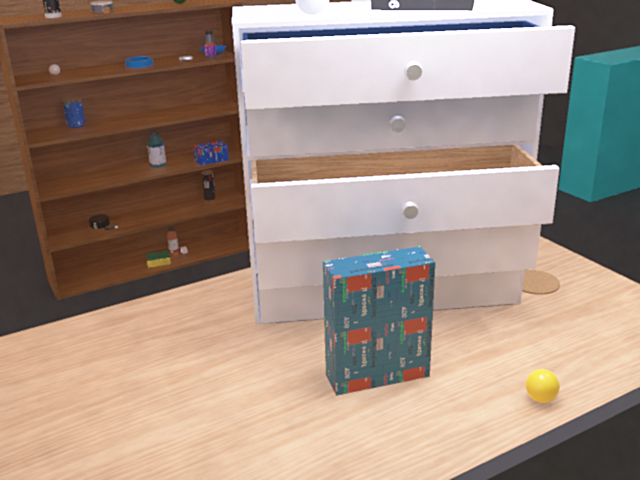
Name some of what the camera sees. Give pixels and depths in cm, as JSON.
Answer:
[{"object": "coaster", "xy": [539, 282], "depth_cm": 148.9}]

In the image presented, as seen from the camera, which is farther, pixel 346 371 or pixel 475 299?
pixel 475 299

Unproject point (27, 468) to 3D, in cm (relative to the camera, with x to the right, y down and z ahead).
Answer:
(-42.5, 33.2, 104.2)

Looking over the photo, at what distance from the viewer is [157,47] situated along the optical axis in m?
2.98

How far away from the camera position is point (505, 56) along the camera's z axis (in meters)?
1.09

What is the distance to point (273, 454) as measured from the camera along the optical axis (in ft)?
3.46

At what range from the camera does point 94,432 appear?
1109mm

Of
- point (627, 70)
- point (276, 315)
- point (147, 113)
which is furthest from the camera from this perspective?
point (627, 70)

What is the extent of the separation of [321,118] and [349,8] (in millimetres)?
210

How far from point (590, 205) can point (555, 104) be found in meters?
1.01

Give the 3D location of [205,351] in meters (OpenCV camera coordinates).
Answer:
(-0.208, 0.202, 1.301)

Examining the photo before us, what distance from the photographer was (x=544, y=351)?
1273 mm

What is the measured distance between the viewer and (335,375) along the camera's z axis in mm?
1158

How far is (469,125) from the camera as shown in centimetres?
123.8

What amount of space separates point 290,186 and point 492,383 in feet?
1.54

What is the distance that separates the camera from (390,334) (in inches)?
45.41

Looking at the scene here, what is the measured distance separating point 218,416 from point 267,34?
2.093ft

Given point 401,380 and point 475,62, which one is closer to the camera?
point 475,62
